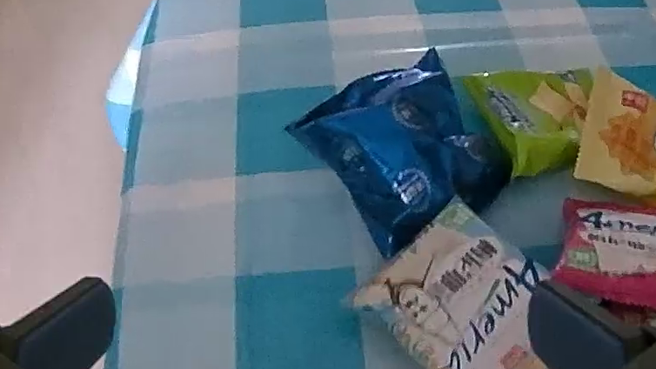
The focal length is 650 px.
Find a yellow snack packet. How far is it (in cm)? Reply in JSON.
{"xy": [642, 145], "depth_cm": 29.7}
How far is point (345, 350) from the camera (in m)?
0.27
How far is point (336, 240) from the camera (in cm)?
29.9
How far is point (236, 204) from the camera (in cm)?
31.6
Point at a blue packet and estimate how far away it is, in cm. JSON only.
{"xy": [391, 133], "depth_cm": 27.6}
